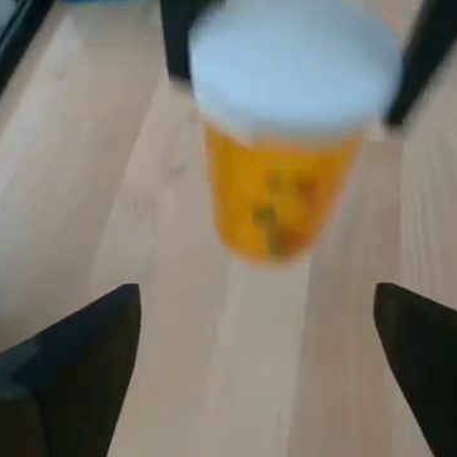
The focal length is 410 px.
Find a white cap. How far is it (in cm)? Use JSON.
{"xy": [297, 59], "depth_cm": 8.5}
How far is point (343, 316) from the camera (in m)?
0.220
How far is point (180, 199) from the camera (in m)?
0.279
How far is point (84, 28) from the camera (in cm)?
39.5
